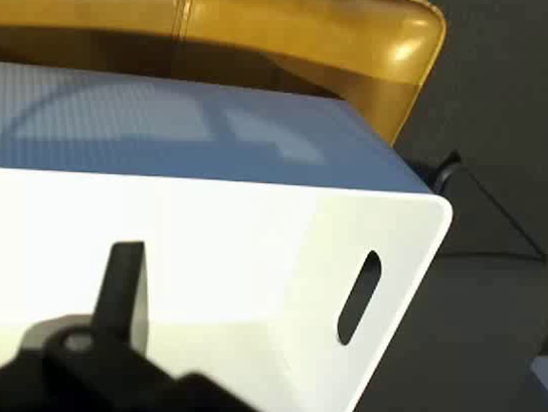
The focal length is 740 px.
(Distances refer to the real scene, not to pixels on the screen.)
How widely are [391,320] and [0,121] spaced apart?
334 mm

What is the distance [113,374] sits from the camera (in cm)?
10.4

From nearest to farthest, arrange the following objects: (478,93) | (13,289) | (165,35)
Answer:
(165,35)
(13,289)
(478,93)

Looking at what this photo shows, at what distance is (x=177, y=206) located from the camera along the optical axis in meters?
0.649

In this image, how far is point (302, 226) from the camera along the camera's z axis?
2.330ft

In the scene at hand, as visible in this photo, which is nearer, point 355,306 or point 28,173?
point 28,173

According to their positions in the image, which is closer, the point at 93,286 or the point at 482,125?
the point at 93,286

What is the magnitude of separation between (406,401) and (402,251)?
0.952 m

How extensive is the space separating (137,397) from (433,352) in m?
1.349

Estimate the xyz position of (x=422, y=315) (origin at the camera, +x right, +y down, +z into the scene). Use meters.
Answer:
(0.260, 0.193, 1.331)

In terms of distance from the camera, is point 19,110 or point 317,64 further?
point 317,64

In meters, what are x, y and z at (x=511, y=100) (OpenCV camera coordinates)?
(0.552, -0.248, 1.771)

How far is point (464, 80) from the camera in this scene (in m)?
1.695

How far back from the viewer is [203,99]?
1.819ft

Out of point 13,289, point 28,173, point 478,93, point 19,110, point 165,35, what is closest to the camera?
point 28,173

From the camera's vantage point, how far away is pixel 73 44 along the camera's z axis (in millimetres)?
552

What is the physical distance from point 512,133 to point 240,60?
1.365 metres

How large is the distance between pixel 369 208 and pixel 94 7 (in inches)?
10.75

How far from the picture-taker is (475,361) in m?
1.425

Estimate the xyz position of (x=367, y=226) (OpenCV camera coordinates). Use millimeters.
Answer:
(77, 17, 625)

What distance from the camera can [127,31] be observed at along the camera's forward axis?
0.562 meters

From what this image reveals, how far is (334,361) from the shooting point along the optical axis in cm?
67.2

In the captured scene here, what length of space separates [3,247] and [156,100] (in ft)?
0.688
